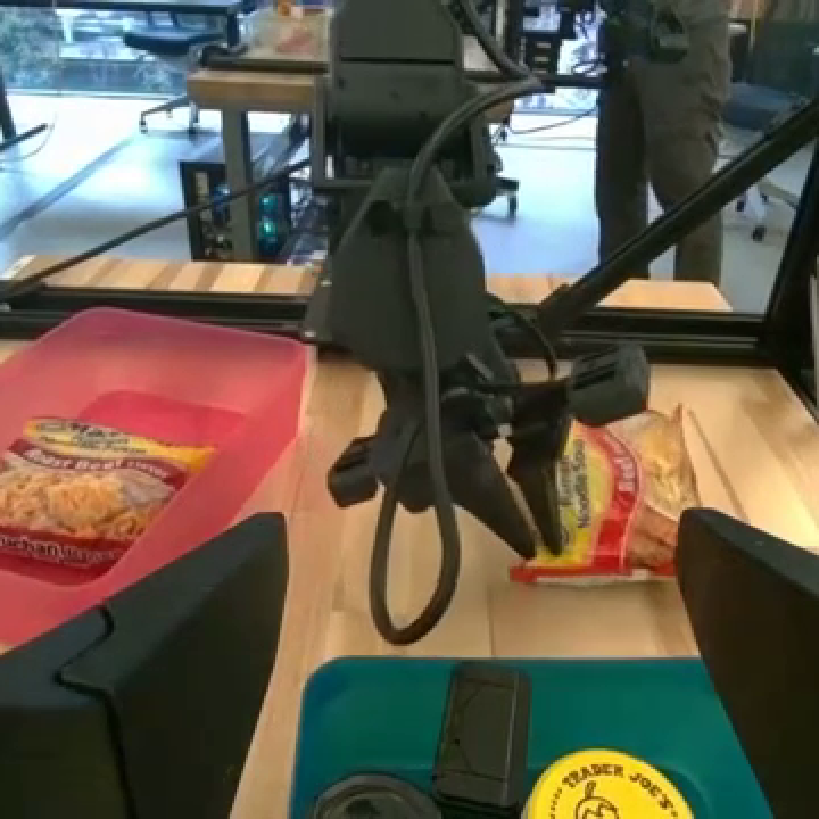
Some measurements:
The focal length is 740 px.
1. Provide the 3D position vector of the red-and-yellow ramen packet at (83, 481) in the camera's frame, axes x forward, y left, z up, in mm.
409, 192, -36
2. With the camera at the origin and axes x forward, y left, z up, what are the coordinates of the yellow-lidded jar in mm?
215, -50, -108
